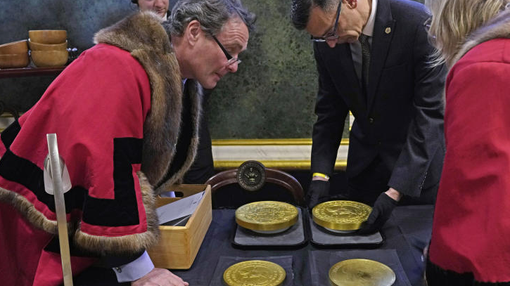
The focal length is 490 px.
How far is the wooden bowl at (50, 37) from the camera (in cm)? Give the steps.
Endpoints: (28, 37), (67, 37)
Actual size: about 23.2 cm
Size in the image = 67 - 28 = 39 px
Distance from the camera = focal length * actual size / size in the image = 490 * 23.2 / 39 = 291.5 cm
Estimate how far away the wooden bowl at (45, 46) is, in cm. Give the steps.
Endpoints: (29, 46), (67, 46)
Actual size: about 23.0 cm
Size in the image = 67 - 29 = 38 px
Distance from the camera = focal length * actual size / size in the image = 490 * 23.0 / 38 = 296.6 cm
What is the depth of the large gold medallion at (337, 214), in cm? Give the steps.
Endpoints: (311, 211), (371, 211)
Actual size: about 19.7 cm
Size in the image = 371 - 311 = 60 px
Distance from the camera = focal length * actual size / size in the image = 490 * 19.7 / 60 = 160.9 cm
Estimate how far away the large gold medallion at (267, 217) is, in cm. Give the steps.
Endpoints: (234, 215), (298, 215)
Actual size: about 20.9 cm
Size in the image = 298 - 234 = 64 px
Distance from the camera = focal length * actual size / size in the image = 490 * 20.9 / 64 = 160.0 cm
